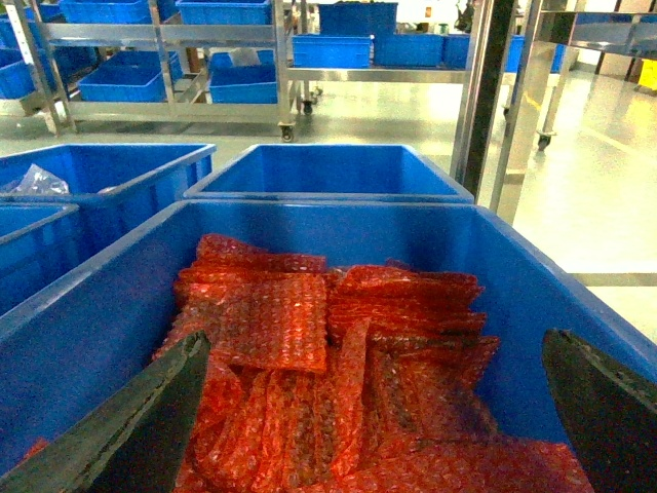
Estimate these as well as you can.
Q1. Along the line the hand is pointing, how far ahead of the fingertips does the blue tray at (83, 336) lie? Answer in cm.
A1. Still 13.1 centimeters.

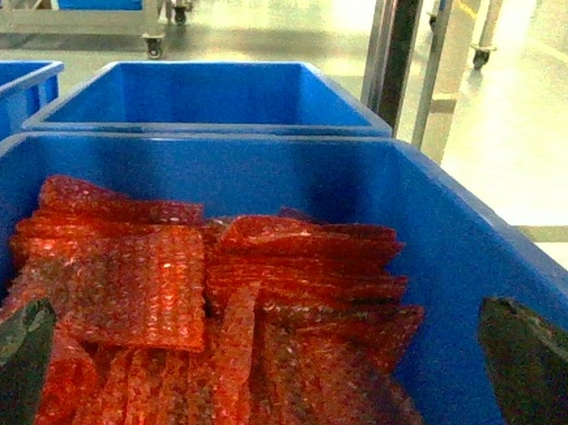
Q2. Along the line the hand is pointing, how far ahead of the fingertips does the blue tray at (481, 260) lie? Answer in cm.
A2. Still 16.3 centimeters.

